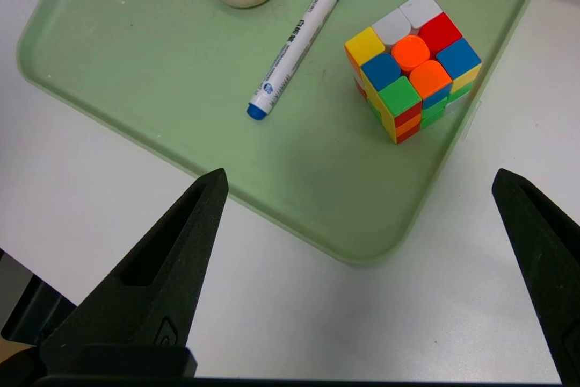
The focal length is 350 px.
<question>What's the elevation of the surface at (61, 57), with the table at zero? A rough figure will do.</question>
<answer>0 cm.</answer>
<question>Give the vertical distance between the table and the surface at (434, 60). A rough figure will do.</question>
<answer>6 cm.</answer>
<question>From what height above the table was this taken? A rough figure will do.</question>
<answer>25 cm.</answer>
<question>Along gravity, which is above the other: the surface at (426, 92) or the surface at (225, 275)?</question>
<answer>The surface at (426, 92).</answer>
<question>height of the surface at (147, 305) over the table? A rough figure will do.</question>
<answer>18 cm.</answer>
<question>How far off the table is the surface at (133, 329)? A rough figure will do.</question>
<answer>19 cm.</answer>
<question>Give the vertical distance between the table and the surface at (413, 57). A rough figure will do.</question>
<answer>6 cm.</answer>
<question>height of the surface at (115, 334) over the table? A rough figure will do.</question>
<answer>19 cm.</answer>
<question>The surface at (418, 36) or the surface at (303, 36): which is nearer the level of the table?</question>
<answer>The surface at (303, 36).</answer>
